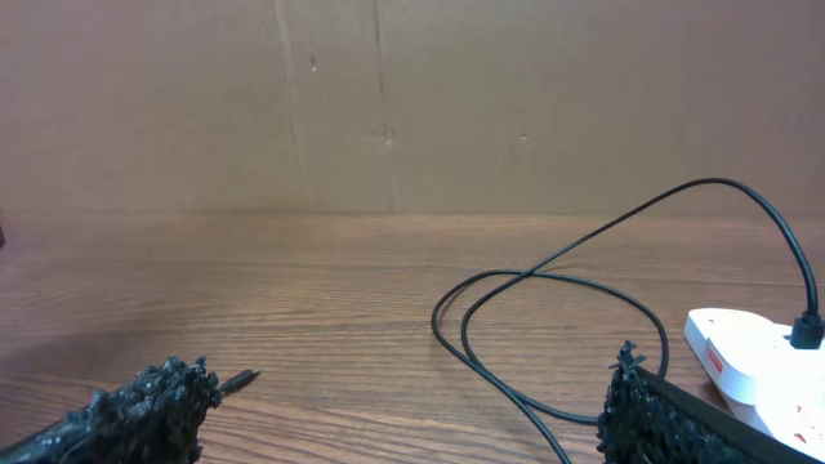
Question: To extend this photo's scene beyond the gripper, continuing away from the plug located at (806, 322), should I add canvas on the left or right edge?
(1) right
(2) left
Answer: 2

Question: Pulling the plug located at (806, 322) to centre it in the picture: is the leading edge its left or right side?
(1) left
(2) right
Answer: 1

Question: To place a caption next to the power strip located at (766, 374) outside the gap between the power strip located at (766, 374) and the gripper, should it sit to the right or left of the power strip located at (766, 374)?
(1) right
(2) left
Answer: 1

